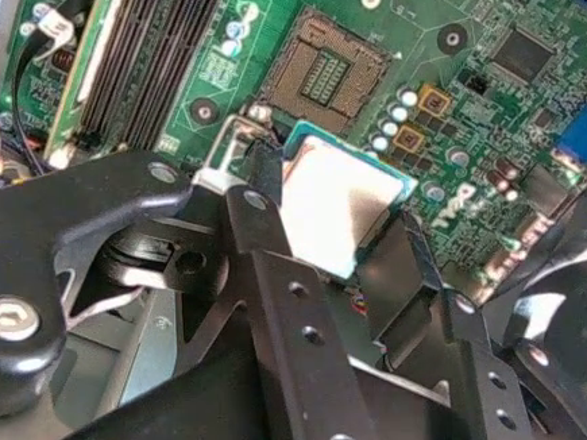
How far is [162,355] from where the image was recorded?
0.637 feet

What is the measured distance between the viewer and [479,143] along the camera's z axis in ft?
0.784

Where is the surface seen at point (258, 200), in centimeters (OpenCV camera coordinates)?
(-0.7, -0.4, 11.4)

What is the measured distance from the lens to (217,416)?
67mm

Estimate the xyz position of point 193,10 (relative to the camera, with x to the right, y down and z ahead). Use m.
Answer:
(-0.038, -0.081, 0.207)

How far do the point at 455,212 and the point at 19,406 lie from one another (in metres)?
0.224

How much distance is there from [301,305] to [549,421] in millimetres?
61

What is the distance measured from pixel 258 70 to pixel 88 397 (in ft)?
0.632

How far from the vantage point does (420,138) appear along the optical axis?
230 millimetres

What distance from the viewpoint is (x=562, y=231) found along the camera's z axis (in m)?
0.200

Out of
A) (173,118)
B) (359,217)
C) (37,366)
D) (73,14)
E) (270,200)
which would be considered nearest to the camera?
(37,366)

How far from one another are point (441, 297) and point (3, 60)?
211 millimetres

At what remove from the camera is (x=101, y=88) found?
0.722 ft

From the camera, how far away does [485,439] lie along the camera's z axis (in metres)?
0.078

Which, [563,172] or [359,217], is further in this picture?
[563,172]

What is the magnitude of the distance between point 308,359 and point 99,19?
0.157 meters

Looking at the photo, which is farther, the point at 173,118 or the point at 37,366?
the point at 173,118

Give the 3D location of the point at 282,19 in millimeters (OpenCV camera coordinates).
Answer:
(-4, -79, 214)

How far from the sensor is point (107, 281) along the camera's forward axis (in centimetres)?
10.2

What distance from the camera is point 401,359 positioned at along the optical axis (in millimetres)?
123

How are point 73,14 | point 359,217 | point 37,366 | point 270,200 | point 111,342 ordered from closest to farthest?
point 37,366, point 270,200, point 359,217, point 73,14, point 111,342

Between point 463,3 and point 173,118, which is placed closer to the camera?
point 463,3

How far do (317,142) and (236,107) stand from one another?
0.324 ft
